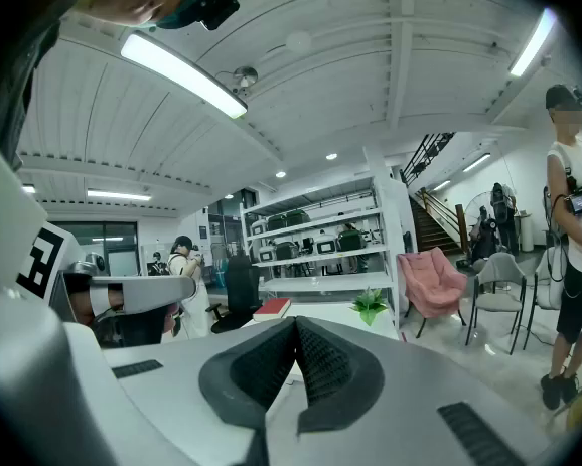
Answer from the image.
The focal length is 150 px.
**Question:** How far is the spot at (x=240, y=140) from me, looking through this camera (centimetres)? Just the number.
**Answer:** 211.5

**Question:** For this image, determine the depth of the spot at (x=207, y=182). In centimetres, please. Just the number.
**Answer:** 313.8

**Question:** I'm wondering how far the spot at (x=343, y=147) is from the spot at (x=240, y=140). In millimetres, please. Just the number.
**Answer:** 1628

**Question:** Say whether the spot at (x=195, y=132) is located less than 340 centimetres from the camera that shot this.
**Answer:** Yes

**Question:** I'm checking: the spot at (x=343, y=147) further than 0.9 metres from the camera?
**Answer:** Yes

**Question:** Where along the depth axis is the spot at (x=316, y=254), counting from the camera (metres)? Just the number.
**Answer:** 1.961

